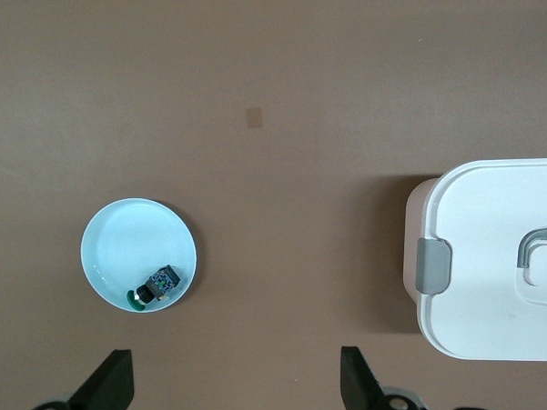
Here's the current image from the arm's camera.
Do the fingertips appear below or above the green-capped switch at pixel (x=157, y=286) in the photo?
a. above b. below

b

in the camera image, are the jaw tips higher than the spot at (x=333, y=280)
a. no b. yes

a

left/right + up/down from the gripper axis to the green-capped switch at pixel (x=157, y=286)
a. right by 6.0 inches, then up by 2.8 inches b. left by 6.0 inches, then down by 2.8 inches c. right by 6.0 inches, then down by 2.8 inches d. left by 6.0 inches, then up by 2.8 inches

b

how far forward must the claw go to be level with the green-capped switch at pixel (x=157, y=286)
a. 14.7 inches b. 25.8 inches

a

